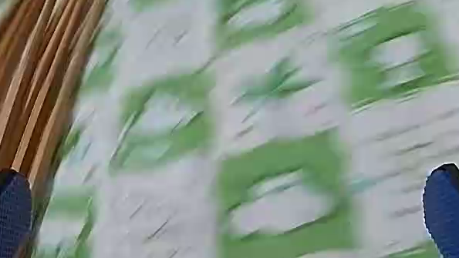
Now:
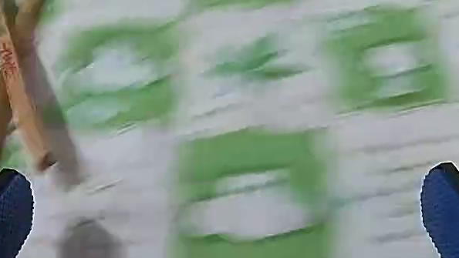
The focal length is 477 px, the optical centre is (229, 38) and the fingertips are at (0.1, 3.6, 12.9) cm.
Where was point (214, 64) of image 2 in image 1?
[241, 93]
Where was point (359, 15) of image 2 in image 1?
[365, 19]
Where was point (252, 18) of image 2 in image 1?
[269, 47]
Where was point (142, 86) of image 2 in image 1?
[184, 124]
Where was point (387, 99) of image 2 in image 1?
[395, 88]
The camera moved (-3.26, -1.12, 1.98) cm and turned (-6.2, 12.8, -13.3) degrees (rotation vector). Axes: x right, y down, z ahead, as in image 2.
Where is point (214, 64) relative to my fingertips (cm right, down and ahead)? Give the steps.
In image 1: (241, 93)
Lens distortion: small
Without the rotation = (241, 93) rotated by (6.2, -12.8, 13.3) degrees = (127, 31)
Disparity in x = 127 − 214 = -87 px
Pixels from centre = 127 − 229 = -102 px
Depth = (focal length × move right − pixels from centre × move ahead) ÷ disparity = (477 × (-3.26) − (-102) × 1.98) ÷ (-87) = (-1555.02 − (-201.96)) ÷ (-87) = -1353.06 ÷ (-87) = 15.6 cm
Right of the camera = (x − centre x) × depth ÷ focal length = (214 − 229) × 15.6 ÷ 477 = -0.5 cm
Down from the camera = (y − centre y) × depth ÷ focal length = (64 − 38) × 15.6 ÷ 477 = 0.9 cm
Offset = (right, down, depth) − fingertips = (-0.5, 0.9, 15.6) − (0.1, 3.6, 12.9) = (-0.6, -2.7, 2.7) cm
Would the fingertips close on that exact spot? no
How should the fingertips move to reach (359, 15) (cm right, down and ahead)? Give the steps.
In image 1: (365, 19)
Lens distortion: small
Without the rotation = (365, 19) rotated by (6.2, -12.8, 13.3) degrees = (263, -12)
Disparity in x = 263 − 359 = -96 px
Pixels from centre = 263 − 229 = 34 px
Depth = (focal length × move right − pixels from centre × move ahead) ÷ disparity = (477 × (-3.26) − 34 × 1.98) ÷ (-96) = (-1555.02 − 67.32) ÷ (-96) = -1622.34 ÷ (-96) = 16.9 cm
Right of the camera ≈ 4.8 cm
Down from the camera ≈ -0.9 cm
Offset = (right, down, depth) − fingertips = (4.8, -0.9, 16.9) − (0.1, 3.6, 12.9) = (4.7, -4.5, 4.0) cm
Would the fingertips close on that exact spot? no
